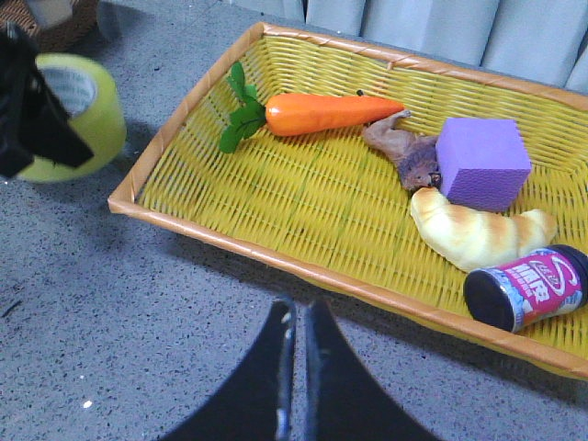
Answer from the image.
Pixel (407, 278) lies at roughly 360 mm from the camera.
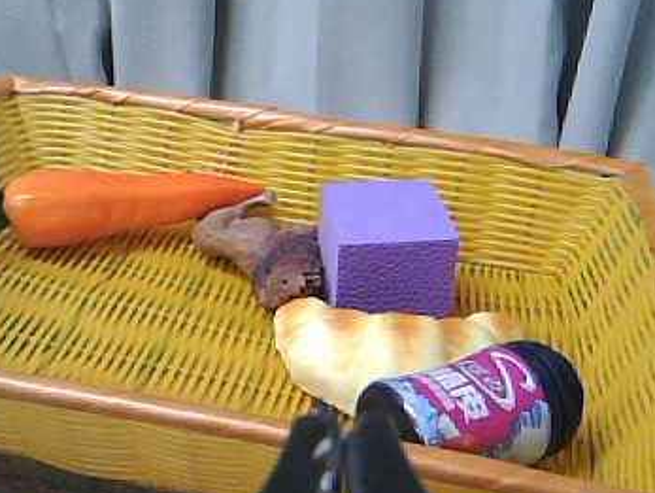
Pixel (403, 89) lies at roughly 685 mm from the camera.
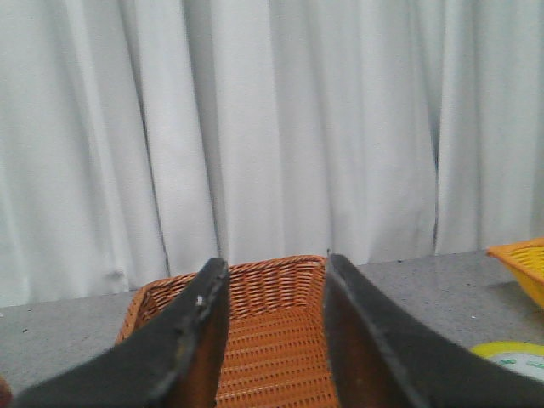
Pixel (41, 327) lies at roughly 582 mm from the camera.
